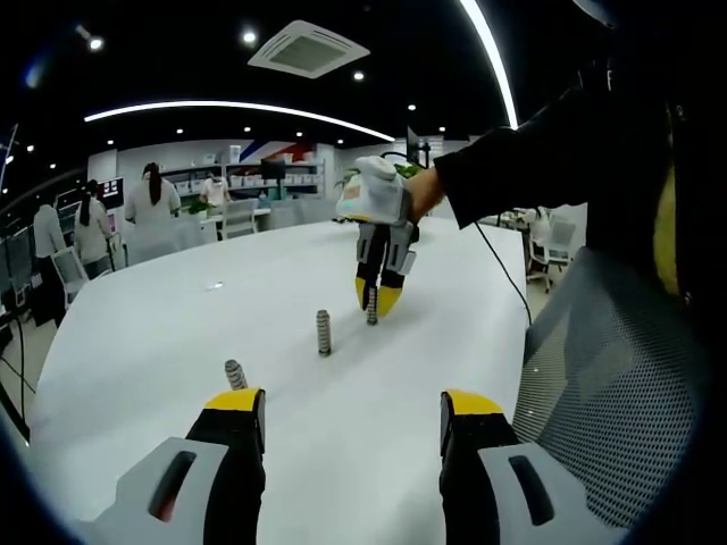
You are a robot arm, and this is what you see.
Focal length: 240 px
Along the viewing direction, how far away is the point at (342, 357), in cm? 28.0 cm
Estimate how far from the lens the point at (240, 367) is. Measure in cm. 17.5 cm
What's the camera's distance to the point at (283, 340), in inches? 12.2 in
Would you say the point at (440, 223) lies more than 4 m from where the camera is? nope
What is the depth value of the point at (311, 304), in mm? 411 mm
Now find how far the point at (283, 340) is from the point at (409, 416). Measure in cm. 19.4 cm
